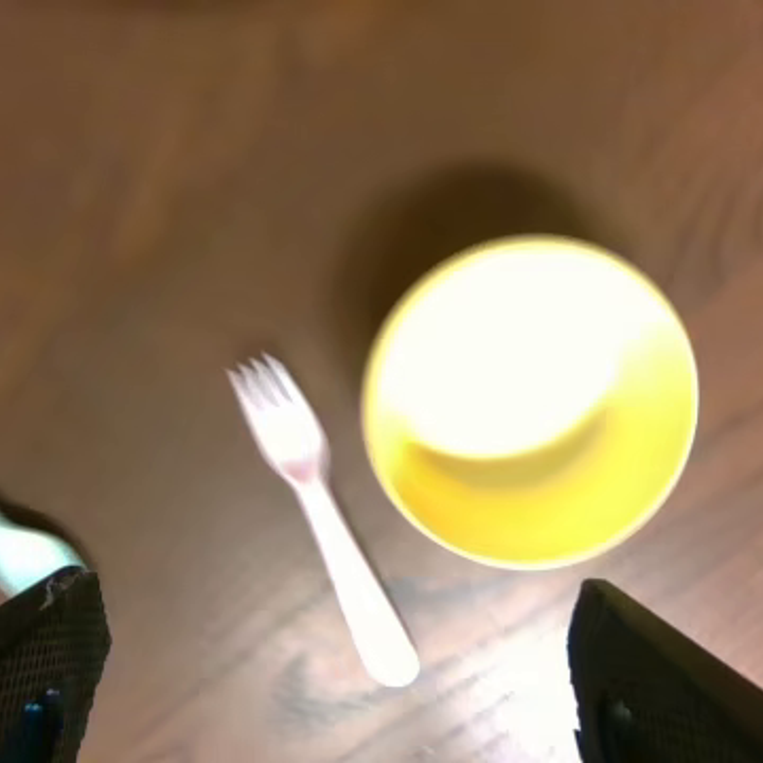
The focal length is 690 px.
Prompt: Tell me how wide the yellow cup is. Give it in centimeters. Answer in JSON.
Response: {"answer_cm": 12.0}

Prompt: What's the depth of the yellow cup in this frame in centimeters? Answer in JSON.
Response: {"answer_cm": 28.3}

